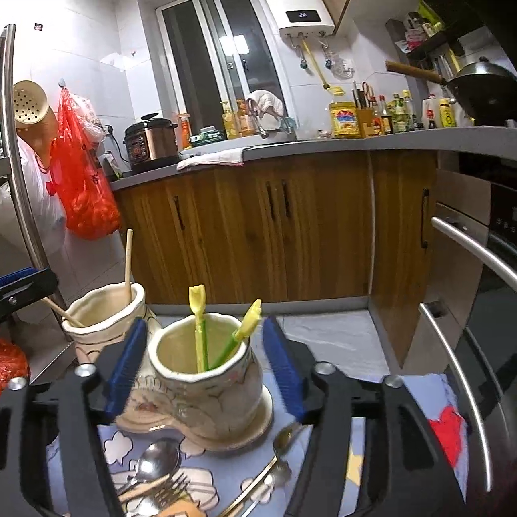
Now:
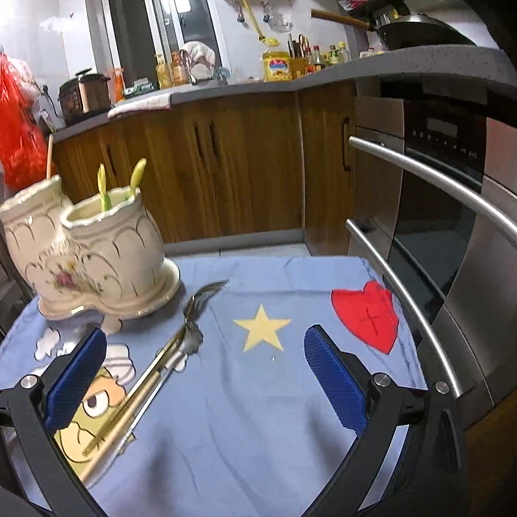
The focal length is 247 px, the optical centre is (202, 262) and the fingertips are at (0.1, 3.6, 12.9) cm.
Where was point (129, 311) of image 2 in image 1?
[217, 443]
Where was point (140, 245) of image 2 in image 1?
[243, 395]
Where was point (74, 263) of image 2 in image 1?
[164, 401]
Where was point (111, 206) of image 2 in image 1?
[212, 347]
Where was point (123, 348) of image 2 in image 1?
[206, 474]
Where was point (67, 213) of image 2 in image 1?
[155, 341]
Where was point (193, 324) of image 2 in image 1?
[283, 461]
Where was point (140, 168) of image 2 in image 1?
[251, 316]
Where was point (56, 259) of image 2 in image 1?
[141, 392]
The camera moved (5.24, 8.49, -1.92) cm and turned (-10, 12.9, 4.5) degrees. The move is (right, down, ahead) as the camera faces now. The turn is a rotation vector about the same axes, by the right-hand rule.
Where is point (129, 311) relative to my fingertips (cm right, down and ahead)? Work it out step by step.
Match in image 1: (217, 443)
Lens distortion: too large to triangulate
Estimated depth ≈ 22.6 cm
Right of the camera ≈ -7.1 cm
Down from the camera ≈ 4.7 cm
From the fingertips = (right, down, depth) - fingertips = (-7.1, 4.7, 22.6) - (0.1, 3.6, 12.9) = (-7.2, 1.1, 9.7) cm
Is that point where the fingertips would close? no
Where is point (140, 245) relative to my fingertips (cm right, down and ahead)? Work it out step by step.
Match in image 1: (243, 395)
Lens distortion: too large to triangulate
Estimated depth ≈ 20.6 cm
Right of the camera = (x - centre x) · depth / focal length = (140 - 202) · 20.6 / 247 = -5.2 cm
Down from the camera = (y - centre y) · depth / focal length = (245 - 262) · 20.6 / 247 = -1.4 cm
From the fingertips = (right, down, depth) - fingertips = (-5.2, -1.4, 20.6) - (0.1, 3.6, 12.9) = (-5.3, -5.0, 7.7) cm
Is that point where the fingertips would close? no
